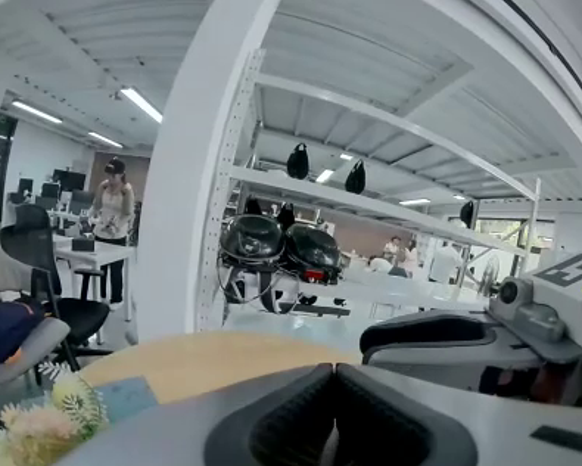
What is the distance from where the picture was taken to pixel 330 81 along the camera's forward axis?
7.202ft

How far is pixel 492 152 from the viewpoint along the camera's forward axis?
2.281 m

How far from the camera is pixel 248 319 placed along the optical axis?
1429 millimetres

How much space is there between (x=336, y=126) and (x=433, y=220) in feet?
2.477

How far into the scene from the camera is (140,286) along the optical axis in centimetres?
79.0

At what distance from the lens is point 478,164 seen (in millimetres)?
974

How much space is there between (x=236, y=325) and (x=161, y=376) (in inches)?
42.82

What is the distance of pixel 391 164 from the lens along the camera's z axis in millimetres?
1533

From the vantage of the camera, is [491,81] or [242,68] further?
[491,81]

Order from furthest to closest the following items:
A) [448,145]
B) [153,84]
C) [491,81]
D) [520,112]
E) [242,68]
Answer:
[153,84]
[520,112]
[491,81]
[448,145]
[242,68]

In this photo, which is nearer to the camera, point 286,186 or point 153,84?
point 286,186

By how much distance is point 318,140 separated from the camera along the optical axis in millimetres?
1487

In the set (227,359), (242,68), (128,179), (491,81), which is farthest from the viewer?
(128,179)

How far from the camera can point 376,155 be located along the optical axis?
4.875ft

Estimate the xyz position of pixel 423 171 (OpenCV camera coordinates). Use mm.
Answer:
(998, -493, 1498)

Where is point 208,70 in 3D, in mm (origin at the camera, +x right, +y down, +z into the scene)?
(-332, -621, 758)

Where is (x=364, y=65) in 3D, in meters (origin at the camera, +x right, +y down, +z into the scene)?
(0.633, -1.613, 1.790)

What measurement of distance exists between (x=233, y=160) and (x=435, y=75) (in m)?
2.029

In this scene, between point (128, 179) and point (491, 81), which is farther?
point (128, 179)

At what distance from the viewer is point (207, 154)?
0.784 m

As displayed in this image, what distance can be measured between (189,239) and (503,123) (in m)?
3.069

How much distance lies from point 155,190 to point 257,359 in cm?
69.1

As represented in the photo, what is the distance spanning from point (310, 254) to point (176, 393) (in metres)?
0.823
